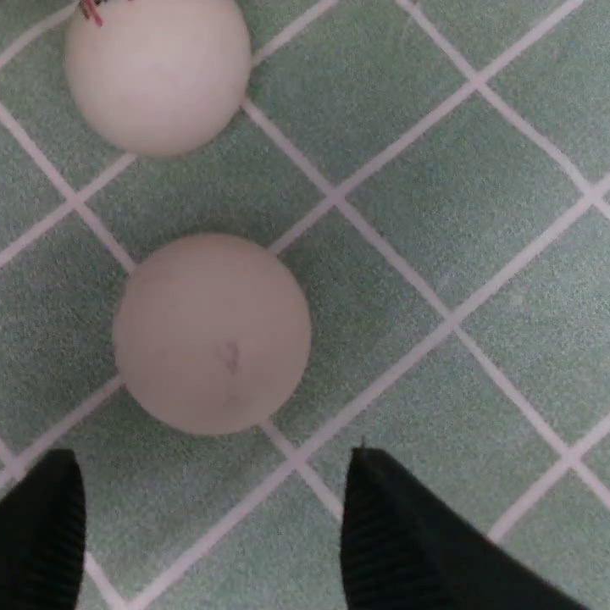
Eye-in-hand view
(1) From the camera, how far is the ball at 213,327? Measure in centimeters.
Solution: 13.3
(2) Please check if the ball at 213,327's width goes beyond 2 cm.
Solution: Yes
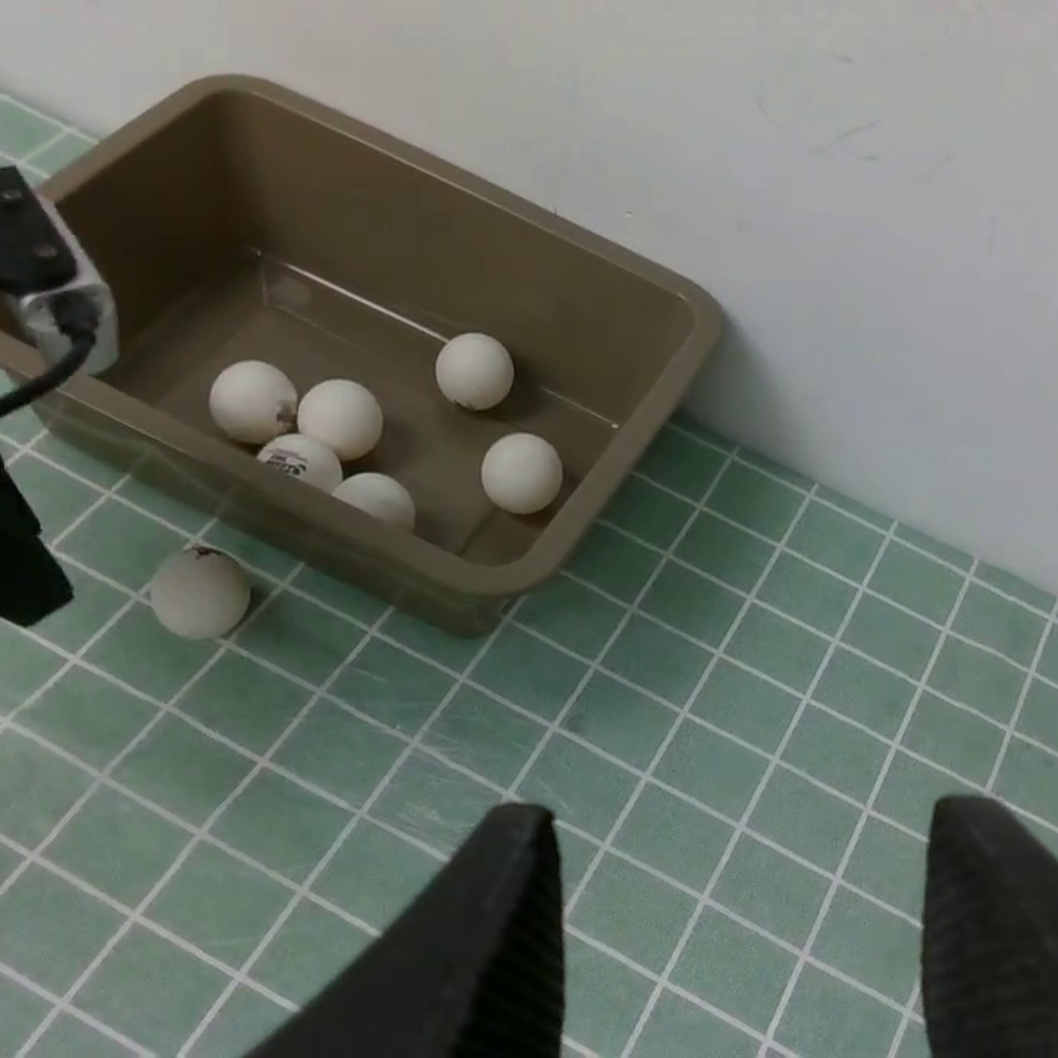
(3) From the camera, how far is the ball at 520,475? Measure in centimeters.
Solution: 63.5
